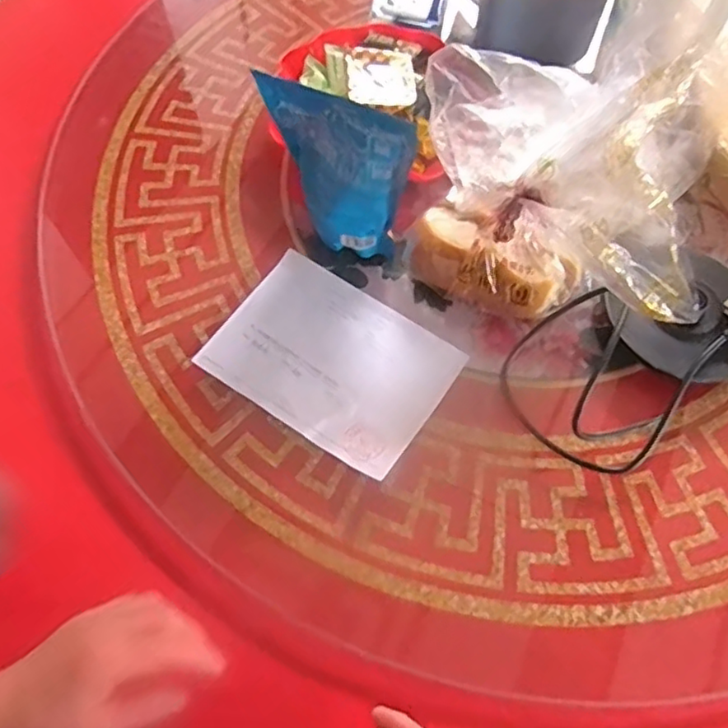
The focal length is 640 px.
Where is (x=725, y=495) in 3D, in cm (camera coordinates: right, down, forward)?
(31.6, 11.4, 55.8)

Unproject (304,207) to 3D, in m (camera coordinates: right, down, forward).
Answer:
(-0.062, -0.164, 0.653)

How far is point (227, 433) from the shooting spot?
0.586 metres

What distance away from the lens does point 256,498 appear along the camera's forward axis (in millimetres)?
563

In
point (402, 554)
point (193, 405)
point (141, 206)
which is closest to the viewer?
point (402, 554)

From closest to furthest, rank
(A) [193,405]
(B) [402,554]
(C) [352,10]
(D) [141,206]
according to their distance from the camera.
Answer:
(B) [402,554] → (A) [193,405] → (D) [141,206] → (C) [352,10]

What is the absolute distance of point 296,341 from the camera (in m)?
0.605

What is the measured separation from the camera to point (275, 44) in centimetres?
80.4

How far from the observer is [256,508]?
55.8cm

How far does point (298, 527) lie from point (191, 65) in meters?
0.582

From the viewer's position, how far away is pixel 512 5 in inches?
26.69

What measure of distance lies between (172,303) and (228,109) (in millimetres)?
272

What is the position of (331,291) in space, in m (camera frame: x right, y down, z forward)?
(-0.032, -0.073, 0.628)

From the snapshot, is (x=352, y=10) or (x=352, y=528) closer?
(x=352, y=528)

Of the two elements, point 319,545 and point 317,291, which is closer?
point 319,545

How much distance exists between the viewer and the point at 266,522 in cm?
55.3

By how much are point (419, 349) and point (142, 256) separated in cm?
30.6

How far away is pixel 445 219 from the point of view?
1.893ft

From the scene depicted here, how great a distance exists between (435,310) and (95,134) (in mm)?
450

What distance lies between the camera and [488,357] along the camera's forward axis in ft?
2.010

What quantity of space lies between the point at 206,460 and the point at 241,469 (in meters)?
0.032

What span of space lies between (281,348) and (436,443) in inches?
6.60
